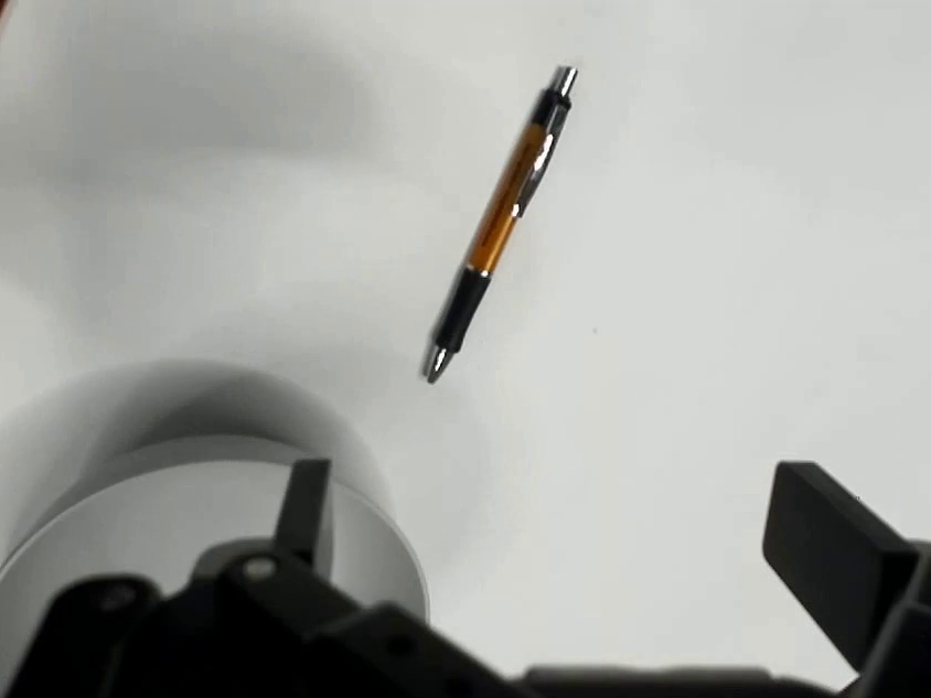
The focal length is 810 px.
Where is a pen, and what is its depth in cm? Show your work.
Position in the image: (528, 161)
Edges: (426, 376), (573, 67)
Apparent span = √((573 - 426)² + (376 - 67)²) = 342 px
Actual span ≈ 13.8 cm
Depth = focal length · actual span / apparent span = 810 · 13.8 / 342 = 32.7 cm
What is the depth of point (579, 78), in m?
0.32
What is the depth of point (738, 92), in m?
0.34
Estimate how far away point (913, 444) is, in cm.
45.7
